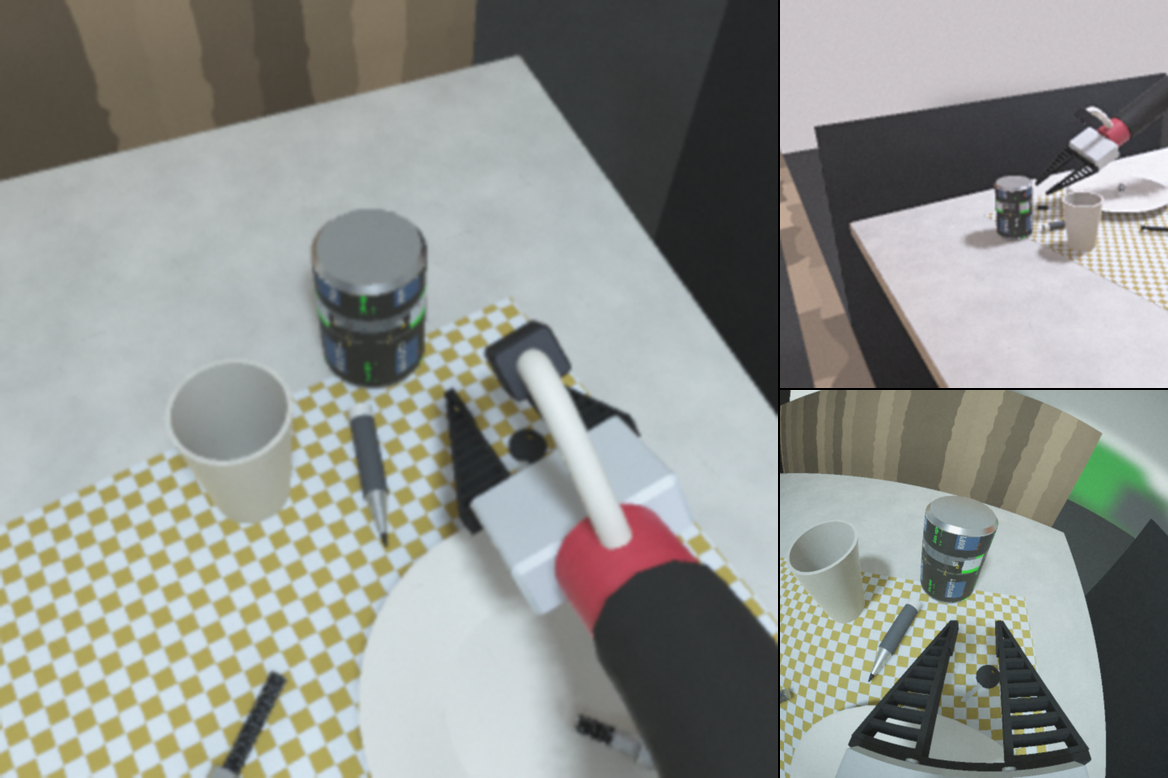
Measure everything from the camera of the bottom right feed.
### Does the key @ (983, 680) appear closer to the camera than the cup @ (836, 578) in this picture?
No

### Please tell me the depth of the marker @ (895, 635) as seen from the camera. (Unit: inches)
Roughly 7.0 in

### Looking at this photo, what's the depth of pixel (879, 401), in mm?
Roughly 341 mm

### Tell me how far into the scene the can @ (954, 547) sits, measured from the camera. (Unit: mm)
Roughly 166 mm

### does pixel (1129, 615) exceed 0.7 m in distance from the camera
No

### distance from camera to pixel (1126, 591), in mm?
Roughly 430 mm

